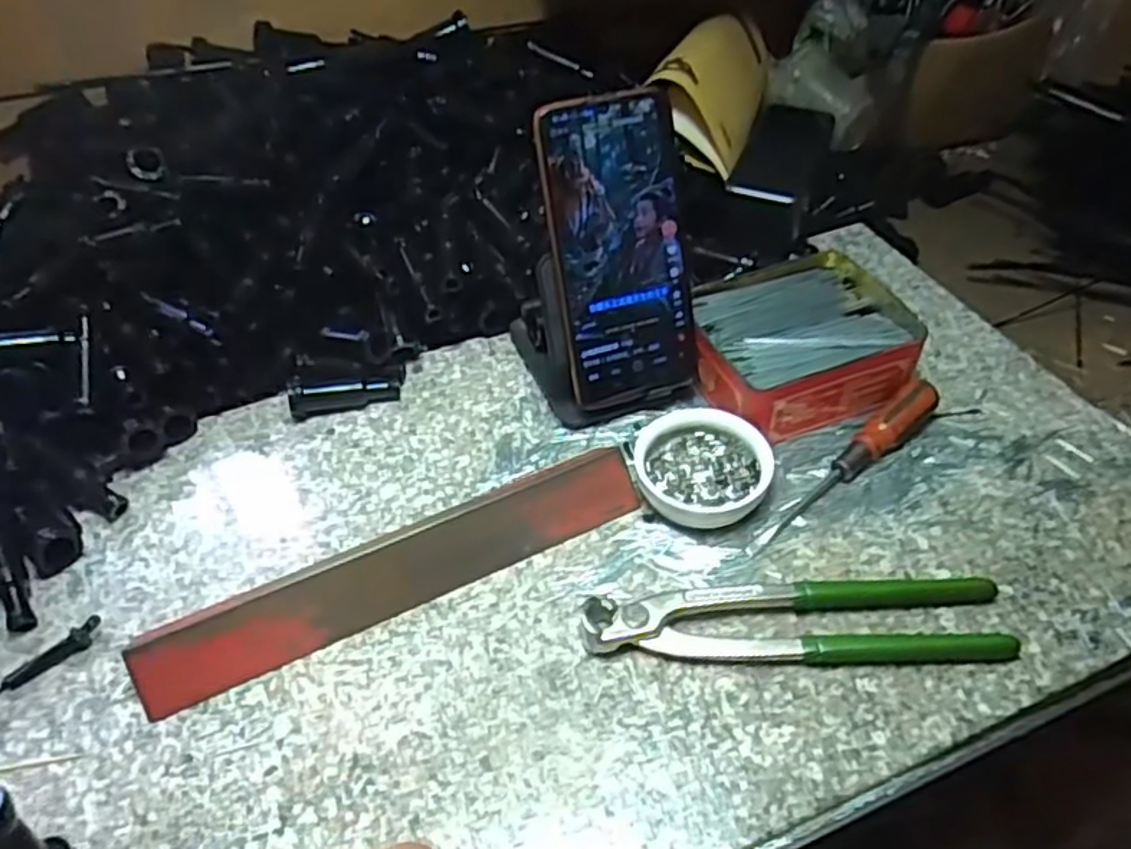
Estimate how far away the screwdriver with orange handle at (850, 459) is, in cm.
45.8
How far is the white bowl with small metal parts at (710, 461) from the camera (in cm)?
45.6
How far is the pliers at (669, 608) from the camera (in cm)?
39.7
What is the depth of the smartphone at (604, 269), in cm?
46.4
